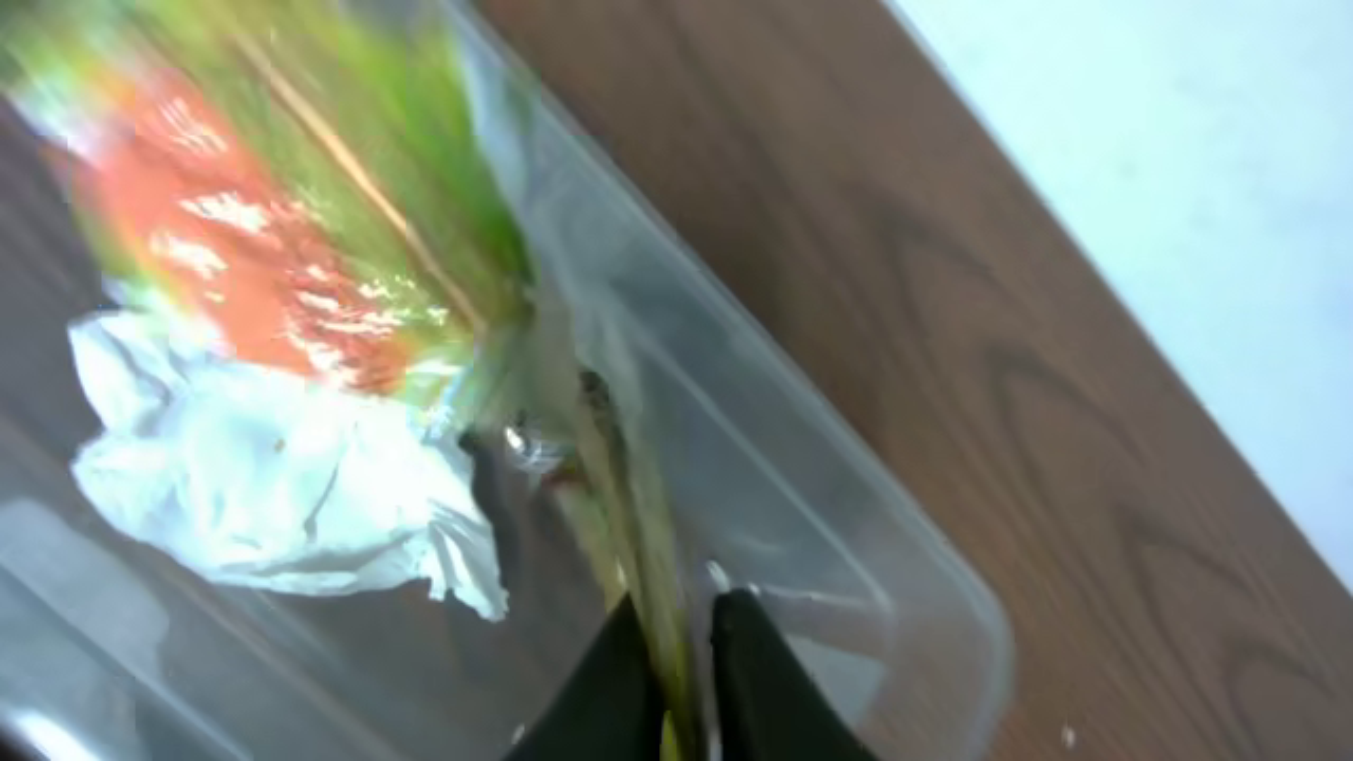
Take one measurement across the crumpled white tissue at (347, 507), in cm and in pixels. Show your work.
True size ≈ 10.6 cm
Edges: (103, 421), (498, 560)
Size in pixels = √((498 − 103)² + (560 − 421)²) = 419 px
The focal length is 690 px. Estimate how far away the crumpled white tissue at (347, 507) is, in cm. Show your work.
Distance = focal length × true size / size in pixels = 690 × 10.6 / 419 = 17.5 cm
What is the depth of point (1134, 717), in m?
0.32
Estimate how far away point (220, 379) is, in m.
0.18
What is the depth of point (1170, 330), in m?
0.37
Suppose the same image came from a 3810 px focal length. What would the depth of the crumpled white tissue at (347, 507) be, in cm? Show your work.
Distance = focal length × true size / size in pixels = 3810 × 10.6 / 419 = 96.4 cm
